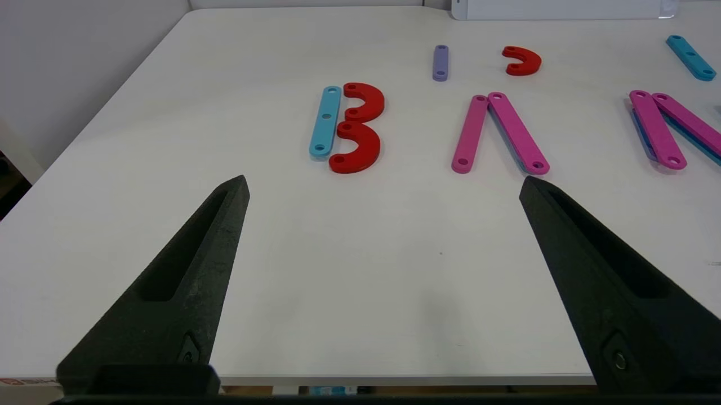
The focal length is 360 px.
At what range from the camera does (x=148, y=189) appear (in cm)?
31.5

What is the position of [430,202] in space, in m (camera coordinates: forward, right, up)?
(0.298, 0.060, -0.002)

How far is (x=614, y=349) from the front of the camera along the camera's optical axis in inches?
3.06

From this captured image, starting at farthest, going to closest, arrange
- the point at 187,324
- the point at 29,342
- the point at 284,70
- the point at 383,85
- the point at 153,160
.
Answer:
the point at 284,70
the point at 383,85
the point at 153,160
the point at 29,342
the point at 187,324

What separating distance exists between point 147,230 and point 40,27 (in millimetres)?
257

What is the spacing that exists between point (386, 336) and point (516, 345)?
0.256ft

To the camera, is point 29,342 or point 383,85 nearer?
point 29,342

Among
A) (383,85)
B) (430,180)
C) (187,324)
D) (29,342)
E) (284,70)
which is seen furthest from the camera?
(284,70)

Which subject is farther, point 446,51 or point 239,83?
point 446,51

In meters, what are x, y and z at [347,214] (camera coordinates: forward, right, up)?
(0.290, -0.008, -0.012)

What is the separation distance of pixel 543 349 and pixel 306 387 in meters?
0.141

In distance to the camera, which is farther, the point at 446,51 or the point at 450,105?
the point at 446,51

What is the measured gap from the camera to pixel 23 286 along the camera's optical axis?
251 mm

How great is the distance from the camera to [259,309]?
0.773 feet

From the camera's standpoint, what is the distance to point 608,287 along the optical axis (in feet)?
0.258

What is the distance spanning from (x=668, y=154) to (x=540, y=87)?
0.493ft

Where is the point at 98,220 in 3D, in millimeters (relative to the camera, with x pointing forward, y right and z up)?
(292, -210, -17)

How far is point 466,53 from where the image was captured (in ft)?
1.595

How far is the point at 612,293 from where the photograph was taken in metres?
0.078

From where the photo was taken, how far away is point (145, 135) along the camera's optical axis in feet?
1.218

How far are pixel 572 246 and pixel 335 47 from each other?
479 millimetres

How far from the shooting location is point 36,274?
0.847 feet

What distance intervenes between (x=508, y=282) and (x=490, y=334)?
0.041 m
